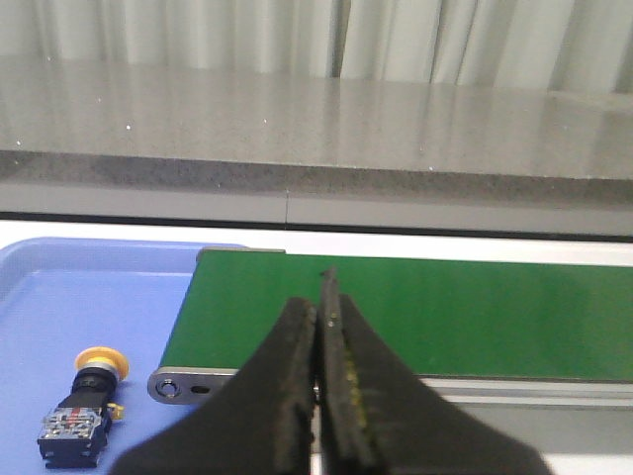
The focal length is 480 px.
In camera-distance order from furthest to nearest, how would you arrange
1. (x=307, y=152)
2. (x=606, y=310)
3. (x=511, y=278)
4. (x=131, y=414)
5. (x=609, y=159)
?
(x=609, y=159), (x=307, y=152), (x=511, y=278), (x=606, y=310), (x=131, y=414)

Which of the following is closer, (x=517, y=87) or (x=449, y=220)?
(x=449, y=220)

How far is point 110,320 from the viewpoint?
44.4 centimetres

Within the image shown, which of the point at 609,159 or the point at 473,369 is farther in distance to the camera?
the point at 609,159

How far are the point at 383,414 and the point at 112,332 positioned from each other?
1.367 ft

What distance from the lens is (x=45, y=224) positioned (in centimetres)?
59.8

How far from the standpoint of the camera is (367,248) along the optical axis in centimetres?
60.3

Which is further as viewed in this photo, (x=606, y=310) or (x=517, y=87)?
(x=517, y=87)

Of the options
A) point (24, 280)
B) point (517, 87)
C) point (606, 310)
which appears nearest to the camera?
point (606, 310)

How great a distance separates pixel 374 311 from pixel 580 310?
0.554 ft

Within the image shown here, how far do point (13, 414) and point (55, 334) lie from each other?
0.279 feet

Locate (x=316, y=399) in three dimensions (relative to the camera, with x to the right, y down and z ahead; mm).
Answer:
(0, 36, 95)

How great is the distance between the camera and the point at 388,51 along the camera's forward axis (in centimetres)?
113.2

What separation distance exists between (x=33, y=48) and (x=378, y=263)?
3.399 ft

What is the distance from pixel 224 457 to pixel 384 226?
0.59m

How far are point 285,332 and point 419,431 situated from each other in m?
0.04

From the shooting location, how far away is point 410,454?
57 millimetres

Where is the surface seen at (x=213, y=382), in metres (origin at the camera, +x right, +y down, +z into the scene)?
(-0.066, 0.105, 0.308)

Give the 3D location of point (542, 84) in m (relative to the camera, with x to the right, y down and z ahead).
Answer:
(0.541, -0.314, 1.174)

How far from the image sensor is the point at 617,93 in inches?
46.69

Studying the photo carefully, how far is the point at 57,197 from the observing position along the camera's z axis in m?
0.60

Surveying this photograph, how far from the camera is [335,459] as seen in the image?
6.9 cm

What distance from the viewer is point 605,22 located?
3.707 feet
